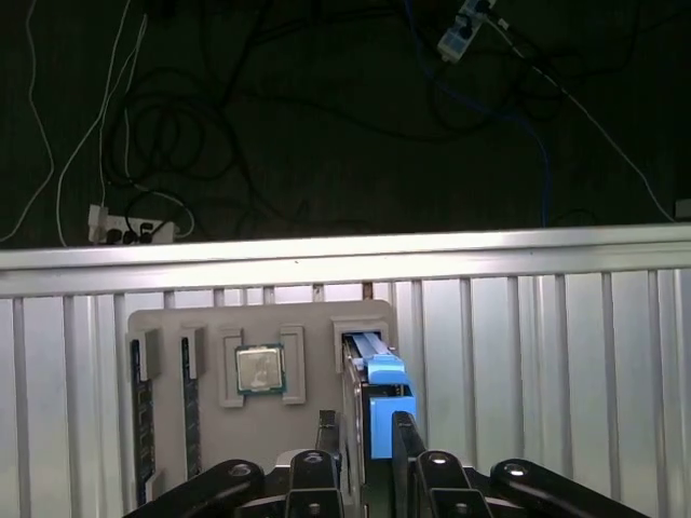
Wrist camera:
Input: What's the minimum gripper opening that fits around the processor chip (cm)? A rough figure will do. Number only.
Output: 4
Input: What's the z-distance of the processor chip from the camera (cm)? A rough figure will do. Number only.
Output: 32
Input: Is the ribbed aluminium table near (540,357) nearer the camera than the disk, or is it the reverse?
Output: disk
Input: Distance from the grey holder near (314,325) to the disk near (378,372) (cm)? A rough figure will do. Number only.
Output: 16
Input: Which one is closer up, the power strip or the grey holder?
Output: grey holder
